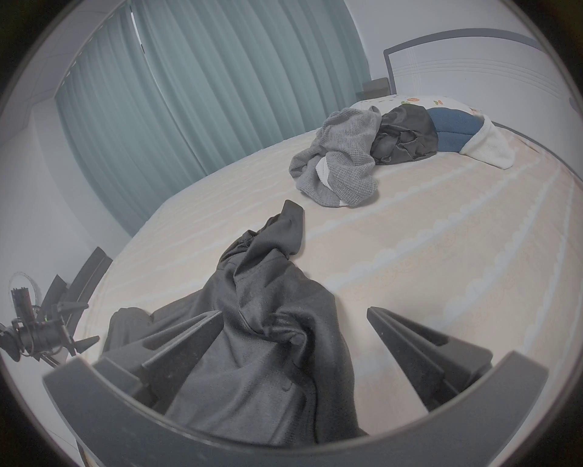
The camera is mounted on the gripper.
Between the point at (178,263) and the point at (170,299), which is at greater depth? -> That would be the point at (178,263).
Between the point at (156,169) and the point at (278,100), which is at greater depth? -> That would be the point at (156,169).
Between the point at (354,312) and the point at (232,237), which is at greater depth? -> That would be the point at (232,237).
how far away is the point at (244,297) from the camera in this shot -> Roughly 13.0cm.
Checking: how far is the point at (244,297) from the point at (170,299)? -> The distance is about 17.5cm.
